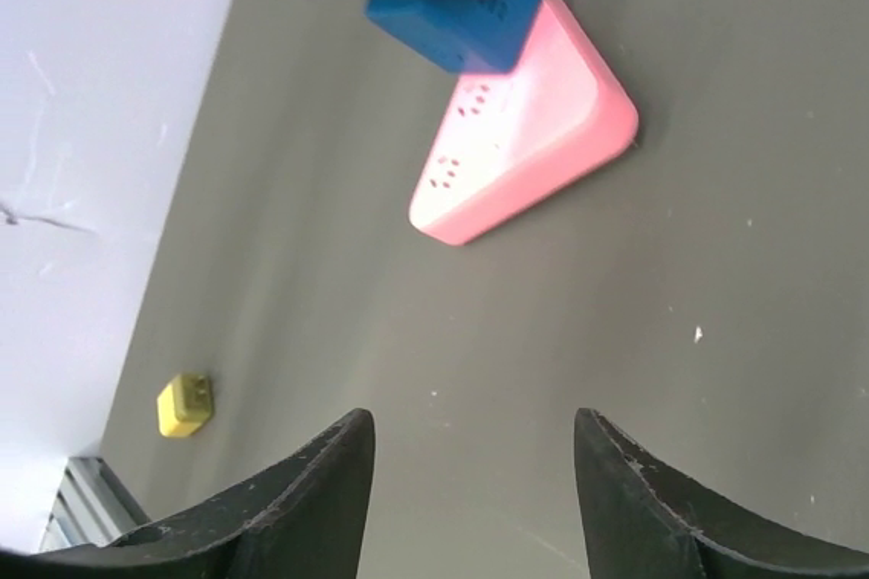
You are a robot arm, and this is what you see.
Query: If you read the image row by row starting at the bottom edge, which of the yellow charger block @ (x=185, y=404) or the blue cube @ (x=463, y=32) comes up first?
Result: The yellow charger block
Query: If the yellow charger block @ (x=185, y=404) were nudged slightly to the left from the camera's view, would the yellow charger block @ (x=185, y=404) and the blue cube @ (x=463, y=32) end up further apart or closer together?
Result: Further apart
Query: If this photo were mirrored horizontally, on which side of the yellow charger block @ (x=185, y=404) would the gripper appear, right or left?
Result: Left
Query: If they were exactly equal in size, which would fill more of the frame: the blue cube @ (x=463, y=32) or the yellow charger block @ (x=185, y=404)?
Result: The blue cube
